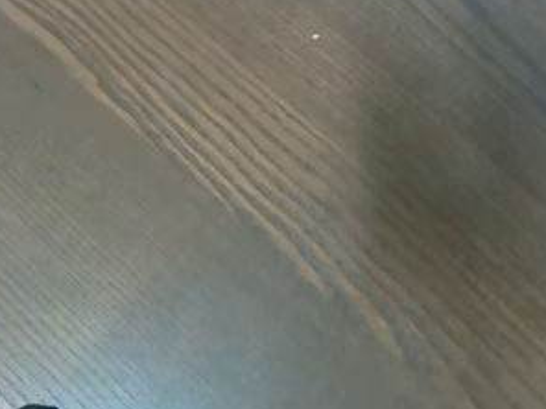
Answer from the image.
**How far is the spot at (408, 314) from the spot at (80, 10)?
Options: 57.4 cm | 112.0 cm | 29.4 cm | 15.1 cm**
29.4 cm

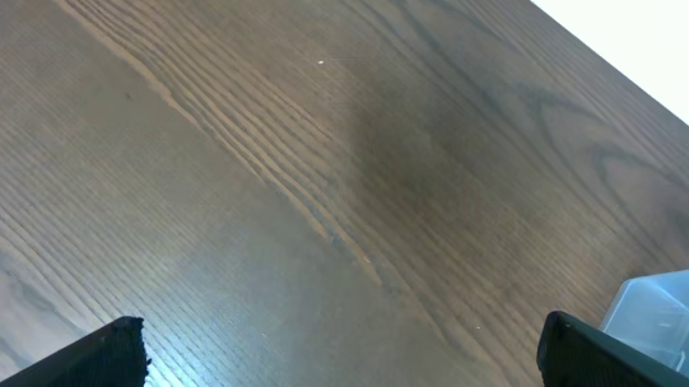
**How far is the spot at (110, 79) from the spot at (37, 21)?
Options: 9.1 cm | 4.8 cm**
9.1 cm

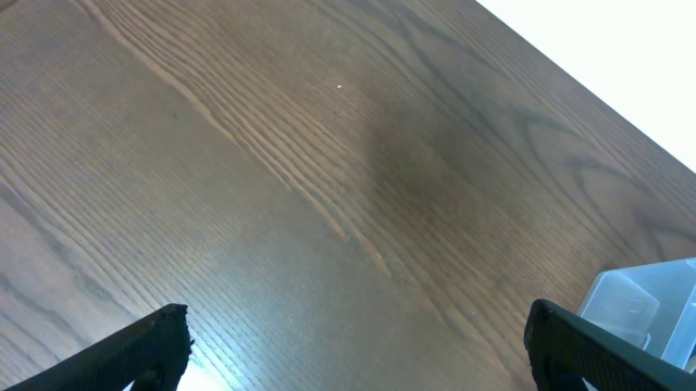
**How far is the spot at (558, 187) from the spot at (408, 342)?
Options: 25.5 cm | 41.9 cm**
25.5 cm

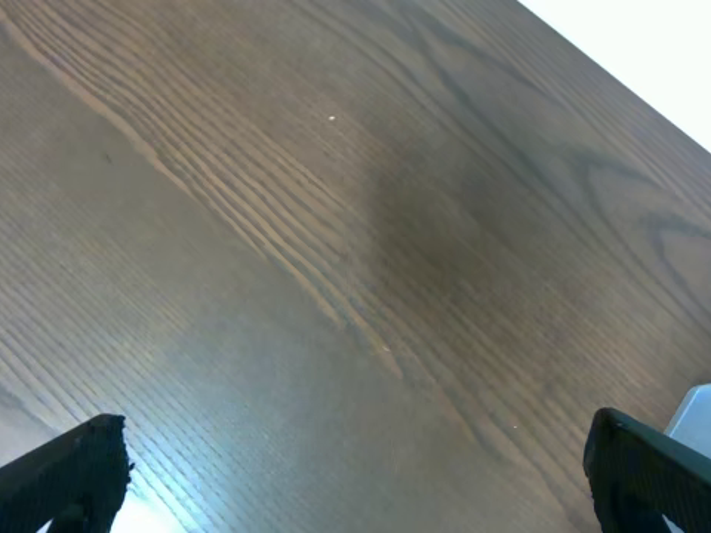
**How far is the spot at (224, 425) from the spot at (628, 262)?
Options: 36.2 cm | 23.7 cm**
36.2 cm

